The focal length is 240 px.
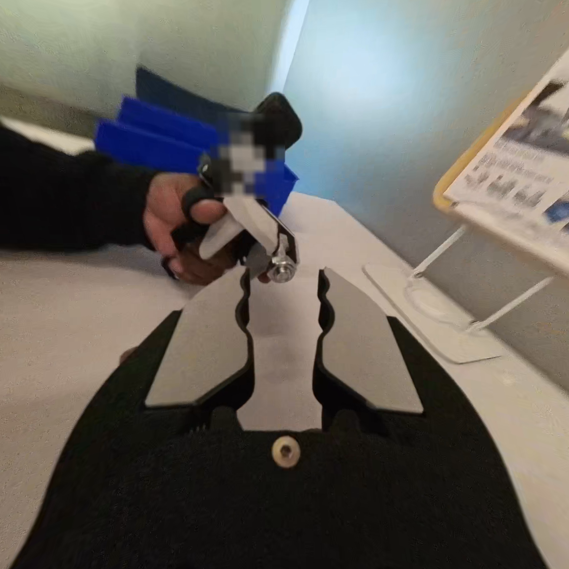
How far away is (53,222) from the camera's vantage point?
8.48 inches

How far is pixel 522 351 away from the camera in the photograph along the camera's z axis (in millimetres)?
401

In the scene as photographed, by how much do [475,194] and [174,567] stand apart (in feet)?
1.764

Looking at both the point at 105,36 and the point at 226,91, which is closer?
the point at 105,36

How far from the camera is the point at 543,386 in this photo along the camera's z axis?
13.86 inches

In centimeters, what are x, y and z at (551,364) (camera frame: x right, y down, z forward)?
(41.7, 12.6, 37.3)

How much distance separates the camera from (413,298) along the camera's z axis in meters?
0.416

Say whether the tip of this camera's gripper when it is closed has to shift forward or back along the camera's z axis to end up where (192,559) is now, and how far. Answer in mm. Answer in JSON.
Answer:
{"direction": "back", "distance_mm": 107}

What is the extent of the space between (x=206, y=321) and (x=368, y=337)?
5.6 cm

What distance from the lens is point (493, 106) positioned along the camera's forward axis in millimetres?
437

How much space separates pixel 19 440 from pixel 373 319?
200 mm

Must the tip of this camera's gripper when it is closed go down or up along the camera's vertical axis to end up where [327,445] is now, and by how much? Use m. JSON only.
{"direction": "down", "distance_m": 0.044}

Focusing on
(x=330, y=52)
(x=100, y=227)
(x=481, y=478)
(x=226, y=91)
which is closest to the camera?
(x=481, y=478)

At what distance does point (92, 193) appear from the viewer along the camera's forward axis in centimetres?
21.8

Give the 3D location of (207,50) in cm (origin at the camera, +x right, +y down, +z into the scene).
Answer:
(-31.3, -95.6, 97.5)

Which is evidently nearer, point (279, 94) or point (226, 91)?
point (279, 94)

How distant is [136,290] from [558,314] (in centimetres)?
58.5

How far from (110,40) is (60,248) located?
3.679ft

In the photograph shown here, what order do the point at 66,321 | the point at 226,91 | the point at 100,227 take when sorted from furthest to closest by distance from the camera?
the point at 226,91, the point at 100,227, the point at 66,321

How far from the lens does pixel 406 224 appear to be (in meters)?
0.584

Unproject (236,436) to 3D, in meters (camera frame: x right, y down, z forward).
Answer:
(-0.010, 0.032, 0.051)

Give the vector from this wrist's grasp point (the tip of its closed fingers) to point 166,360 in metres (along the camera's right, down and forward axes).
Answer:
(-0.035, 0.033, -0.072)

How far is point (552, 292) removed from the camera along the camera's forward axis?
37.3 centimetres

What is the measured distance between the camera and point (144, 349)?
75mm

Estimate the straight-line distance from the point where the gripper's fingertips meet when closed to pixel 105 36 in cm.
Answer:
128.3

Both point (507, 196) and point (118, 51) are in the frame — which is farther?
point (118, 51)

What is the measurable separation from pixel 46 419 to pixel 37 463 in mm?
23
